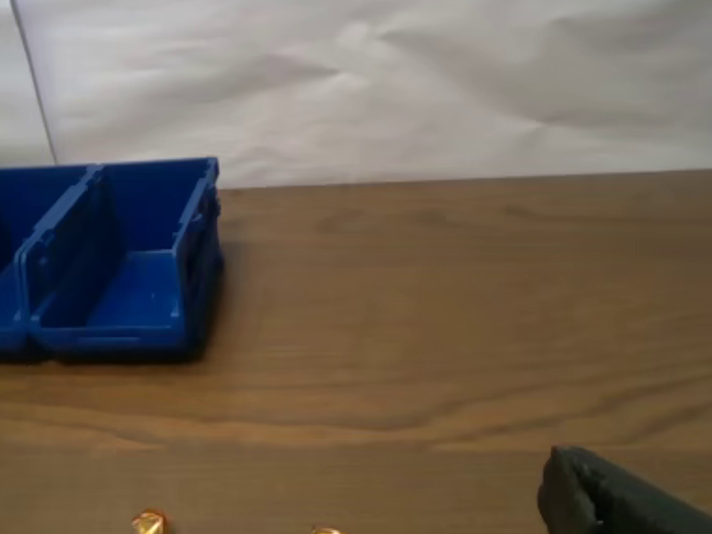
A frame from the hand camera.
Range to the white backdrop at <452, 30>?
0.555 metres
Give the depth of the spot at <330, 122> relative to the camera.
0.588 metres
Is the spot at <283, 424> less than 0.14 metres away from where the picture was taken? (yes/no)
no
